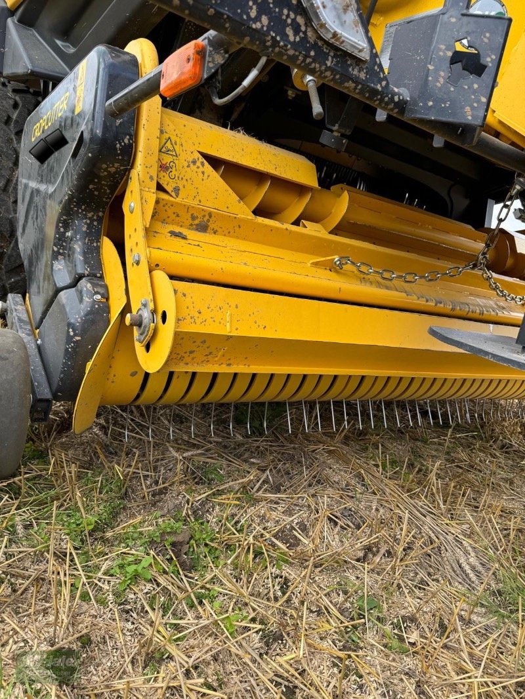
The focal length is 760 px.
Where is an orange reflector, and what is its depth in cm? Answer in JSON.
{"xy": [184, 69], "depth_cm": 131.9}
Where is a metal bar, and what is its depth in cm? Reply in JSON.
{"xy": [135, 94], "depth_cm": 152.6}
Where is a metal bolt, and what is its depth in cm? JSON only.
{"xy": [314, 97], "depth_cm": 157.5}
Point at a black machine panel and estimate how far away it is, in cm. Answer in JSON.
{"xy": [73, 211], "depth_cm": 185.6}
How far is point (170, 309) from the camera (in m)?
1.63
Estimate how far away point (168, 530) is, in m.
1.92
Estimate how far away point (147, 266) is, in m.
1.71
